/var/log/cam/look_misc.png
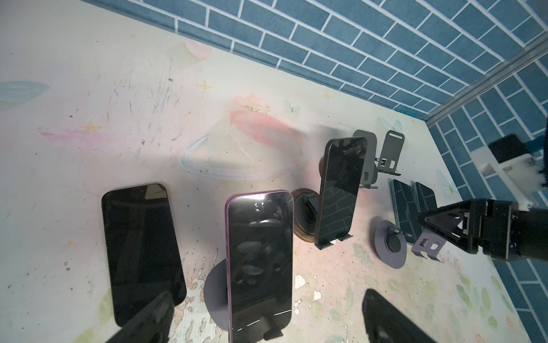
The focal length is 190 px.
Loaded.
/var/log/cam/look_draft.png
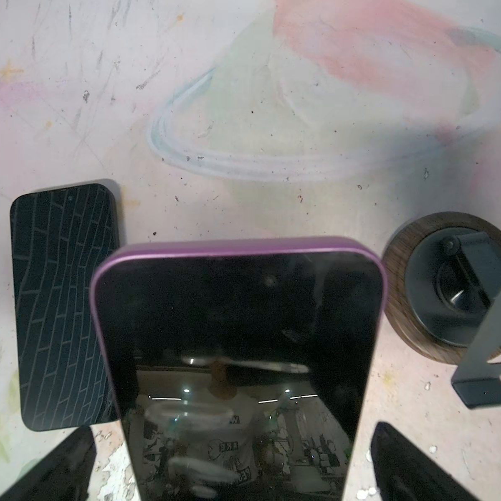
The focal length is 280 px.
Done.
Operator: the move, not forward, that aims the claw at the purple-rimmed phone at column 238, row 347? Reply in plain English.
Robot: To face the purple-rimmed phone at column 238, row 347 head-on, the hand should translate 0.2 centimeters to the right and 4.0 centimeters up.
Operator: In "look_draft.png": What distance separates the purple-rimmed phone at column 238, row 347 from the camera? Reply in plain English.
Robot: The distance between the lens and the purple-rimmed phone at column 238, row 347 is 7.1 centimeters.
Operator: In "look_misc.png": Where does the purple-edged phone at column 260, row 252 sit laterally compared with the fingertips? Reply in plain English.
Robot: To be in line with the purple-edged phone at column 260, row 252, the fingertips should slide 0.4 centimeters to the left.
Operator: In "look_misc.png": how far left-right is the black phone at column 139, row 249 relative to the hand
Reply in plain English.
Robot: The sideways correction needed to align the end effector with the black phone at column 139, row 249 is 15.4 centimeters to the left.
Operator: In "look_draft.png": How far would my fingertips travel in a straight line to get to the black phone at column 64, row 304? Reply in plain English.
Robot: The separation between the fingertips and the black phone at column 64, row 304 measures 15.2 centimeters.
